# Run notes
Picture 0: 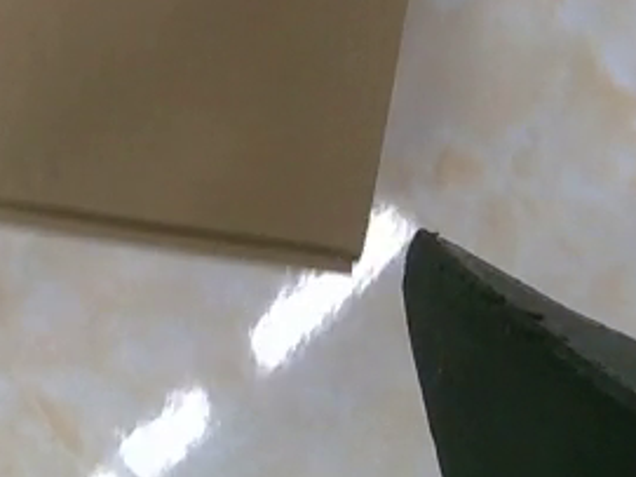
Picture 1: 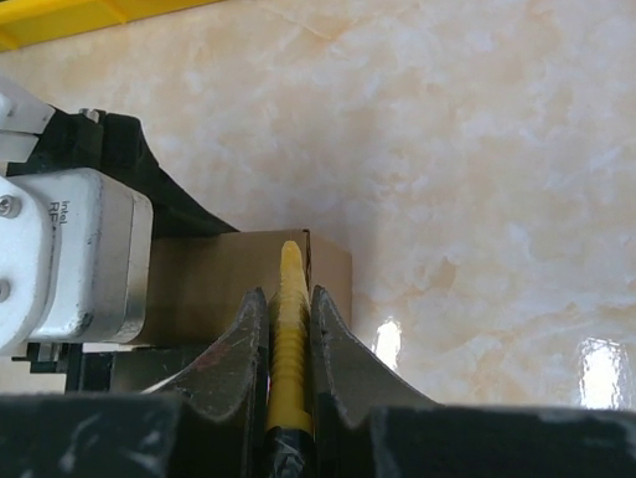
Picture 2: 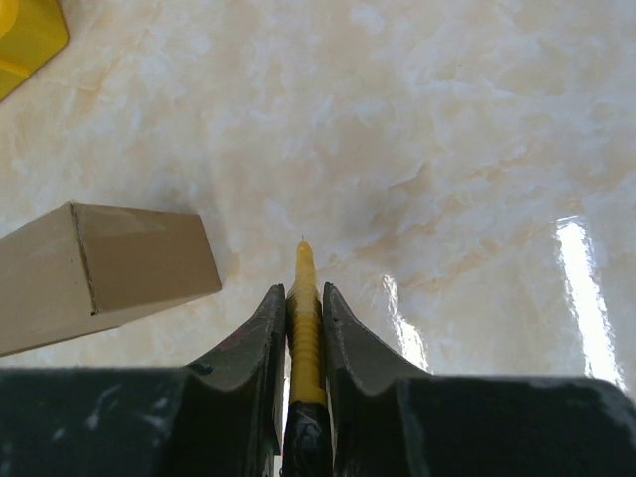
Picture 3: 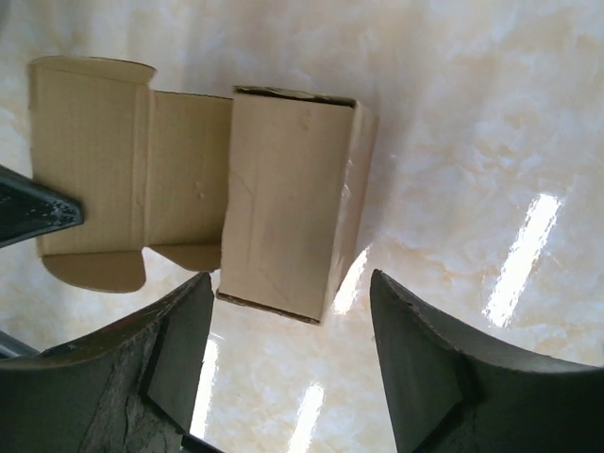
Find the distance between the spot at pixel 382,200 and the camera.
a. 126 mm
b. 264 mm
b
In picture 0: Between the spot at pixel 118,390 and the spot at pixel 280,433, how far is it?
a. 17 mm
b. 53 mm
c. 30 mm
b
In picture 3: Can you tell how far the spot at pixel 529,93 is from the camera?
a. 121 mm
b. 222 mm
b
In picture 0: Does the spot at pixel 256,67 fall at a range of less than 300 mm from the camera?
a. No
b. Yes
b
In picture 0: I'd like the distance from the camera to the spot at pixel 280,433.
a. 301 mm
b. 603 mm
a
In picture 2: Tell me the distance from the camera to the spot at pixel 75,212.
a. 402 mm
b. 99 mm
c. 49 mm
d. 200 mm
d
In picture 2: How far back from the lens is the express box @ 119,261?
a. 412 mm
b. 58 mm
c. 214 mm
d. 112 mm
c
